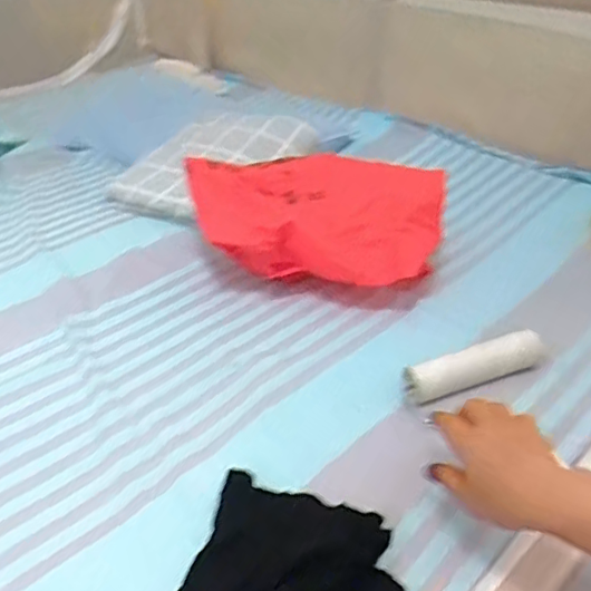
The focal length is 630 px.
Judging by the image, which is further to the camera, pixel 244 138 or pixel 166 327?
pixel 244 138

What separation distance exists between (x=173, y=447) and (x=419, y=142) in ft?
2.98

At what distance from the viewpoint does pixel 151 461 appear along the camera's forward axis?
639 mm

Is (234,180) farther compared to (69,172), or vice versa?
(69,172)

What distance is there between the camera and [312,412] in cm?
68.3

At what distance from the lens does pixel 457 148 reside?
1278 mm

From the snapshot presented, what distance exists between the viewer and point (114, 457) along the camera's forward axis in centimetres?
64.1

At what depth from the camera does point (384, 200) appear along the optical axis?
2.757ft

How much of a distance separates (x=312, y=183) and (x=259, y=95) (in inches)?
21.63

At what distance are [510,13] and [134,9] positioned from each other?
48.45 inches

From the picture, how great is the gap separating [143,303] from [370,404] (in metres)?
0.34

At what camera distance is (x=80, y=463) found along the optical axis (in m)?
0.64

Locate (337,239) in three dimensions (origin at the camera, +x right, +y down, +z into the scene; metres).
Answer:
(0.056, -0.076, 0.846)

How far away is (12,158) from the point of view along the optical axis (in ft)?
4.18

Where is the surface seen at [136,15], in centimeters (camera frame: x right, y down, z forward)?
(-48.6, -85.7, 192.4)

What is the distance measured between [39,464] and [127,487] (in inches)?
3.84

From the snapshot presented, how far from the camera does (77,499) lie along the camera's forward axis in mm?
610

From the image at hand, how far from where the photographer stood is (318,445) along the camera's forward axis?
67.9 cm

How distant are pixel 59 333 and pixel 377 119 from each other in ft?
2.72

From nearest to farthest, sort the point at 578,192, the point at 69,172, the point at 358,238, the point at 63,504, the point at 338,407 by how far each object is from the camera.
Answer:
the point at 63,504 → the point at 338,407 → the point at 358,238 → the point at 578,192 → the point at 69,172

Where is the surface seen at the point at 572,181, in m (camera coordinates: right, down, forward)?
(0.492, -0.203, 1.118)

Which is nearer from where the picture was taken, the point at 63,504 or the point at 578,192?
the point at 63,504

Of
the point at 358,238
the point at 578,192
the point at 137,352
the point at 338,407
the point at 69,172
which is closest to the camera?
the point at 338,407
